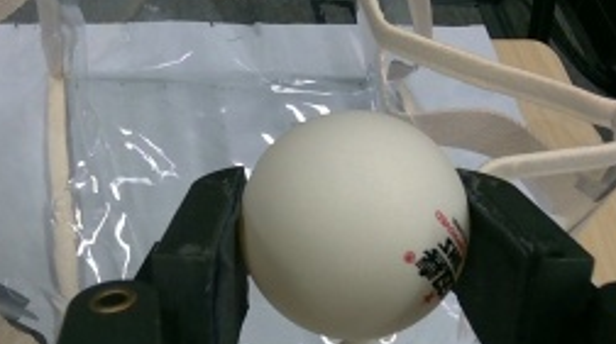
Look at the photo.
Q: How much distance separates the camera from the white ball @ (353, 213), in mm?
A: 79 millimeters
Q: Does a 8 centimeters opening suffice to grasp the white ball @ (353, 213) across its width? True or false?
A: true
